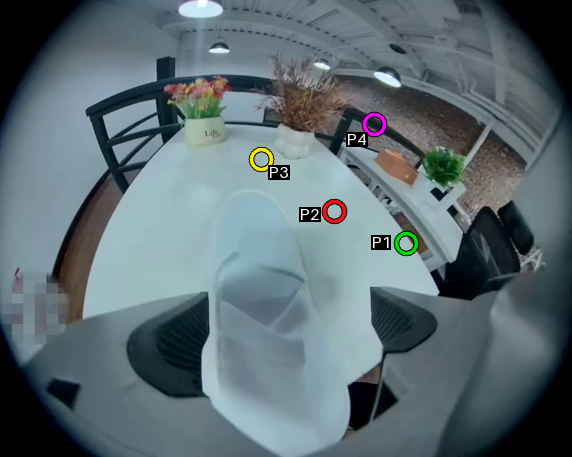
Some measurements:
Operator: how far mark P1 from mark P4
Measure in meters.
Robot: 1.023
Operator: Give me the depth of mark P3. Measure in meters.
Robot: 0.319
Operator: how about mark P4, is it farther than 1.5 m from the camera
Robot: no
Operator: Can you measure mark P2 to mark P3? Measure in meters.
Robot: 0.224
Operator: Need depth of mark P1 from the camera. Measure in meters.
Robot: 0.242
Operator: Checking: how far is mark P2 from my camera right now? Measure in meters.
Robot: 0.246
